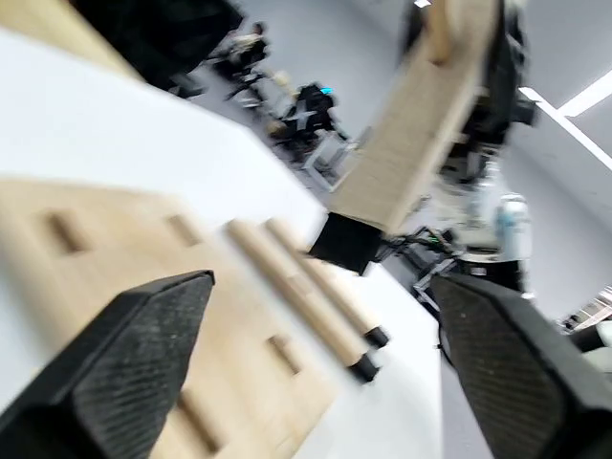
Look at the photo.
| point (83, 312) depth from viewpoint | 15 centimetres |
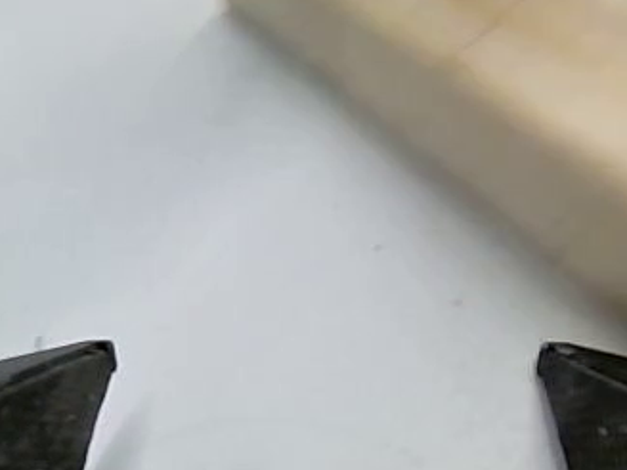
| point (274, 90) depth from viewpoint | 16 centimetres |
